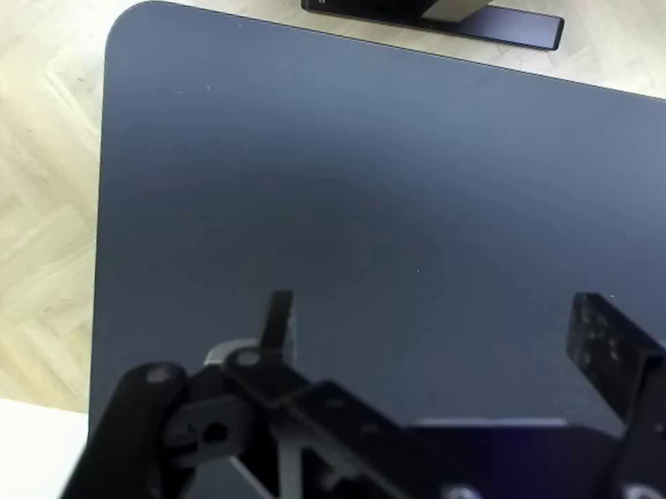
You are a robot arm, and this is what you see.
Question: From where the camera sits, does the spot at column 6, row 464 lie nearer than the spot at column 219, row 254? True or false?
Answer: False

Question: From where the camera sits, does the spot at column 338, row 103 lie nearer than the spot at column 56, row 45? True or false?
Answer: True

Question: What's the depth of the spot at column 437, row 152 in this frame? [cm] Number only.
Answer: 53.2

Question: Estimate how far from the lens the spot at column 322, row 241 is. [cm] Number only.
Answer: 55.8

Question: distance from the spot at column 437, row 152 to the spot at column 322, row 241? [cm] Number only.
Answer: 15.5

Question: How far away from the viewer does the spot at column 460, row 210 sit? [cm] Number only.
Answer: 54.9

